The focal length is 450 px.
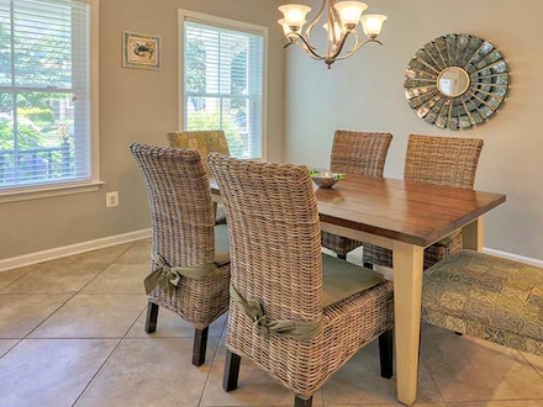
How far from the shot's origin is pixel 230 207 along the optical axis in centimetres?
166

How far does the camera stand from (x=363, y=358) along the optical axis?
7.00 ft

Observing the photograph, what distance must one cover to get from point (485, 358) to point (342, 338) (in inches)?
35.7

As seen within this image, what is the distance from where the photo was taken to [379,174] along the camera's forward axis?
3.10 m

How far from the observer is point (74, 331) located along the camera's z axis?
2.46 metres

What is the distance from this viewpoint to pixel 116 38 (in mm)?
3696

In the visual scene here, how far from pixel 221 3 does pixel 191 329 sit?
3.14 m

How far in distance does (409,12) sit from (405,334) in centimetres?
298

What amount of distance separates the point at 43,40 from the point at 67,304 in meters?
1.88

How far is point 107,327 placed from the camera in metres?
2.49

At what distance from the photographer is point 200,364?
6.92 ft

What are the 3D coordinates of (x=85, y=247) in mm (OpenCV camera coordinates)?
(-1475, 351, 3778)

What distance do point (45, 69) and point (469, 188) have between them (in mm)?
3021

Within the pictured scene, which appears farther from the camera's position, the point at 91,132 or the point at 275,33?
the point at 275,33

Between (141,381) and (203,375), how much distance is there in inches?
10.1

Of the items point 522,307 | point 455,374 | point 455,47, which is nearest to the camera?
point 522,307

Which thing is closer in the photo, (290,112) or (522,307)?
(522,307)

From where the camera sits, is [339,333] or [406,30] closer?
[339,333]

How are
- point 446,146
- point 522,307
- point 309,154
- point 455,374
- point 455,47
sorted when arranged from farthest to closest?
point 309,154, point 455,47, point 446,146, point 455,374, point 522,307

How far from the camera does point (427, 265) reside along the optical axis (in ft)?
8.14

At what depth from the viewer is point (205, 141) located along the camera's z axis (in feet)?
10.9

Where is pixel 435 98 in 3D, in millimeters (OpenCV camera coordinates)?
(1334, -859, 3570)

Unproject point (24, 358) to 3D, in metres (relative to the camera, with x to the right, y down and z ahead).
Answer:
(-1.13, 0.71, 2.20)
